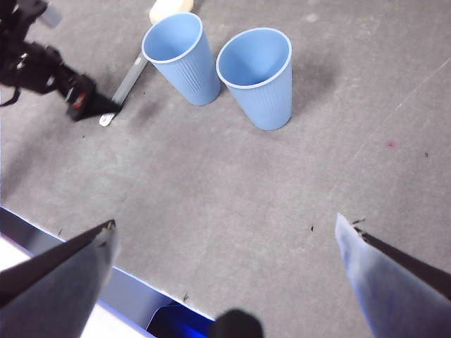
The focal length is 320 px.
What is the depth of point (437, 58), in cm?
38.9
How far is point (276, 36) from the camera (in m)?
0.34
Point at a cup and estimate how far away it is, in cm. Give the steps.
Pixel: (254, 61)
Edge pixels: (254, 29), (254, 124)
Span in pixels = 124 - 29 = 95 px
Real span ≈ 11.4 cm
Depth = focal length × real span / span in pixels = 320 × 11.4 / 95 = 38.4 cm
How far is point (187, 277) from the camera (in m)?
0.37
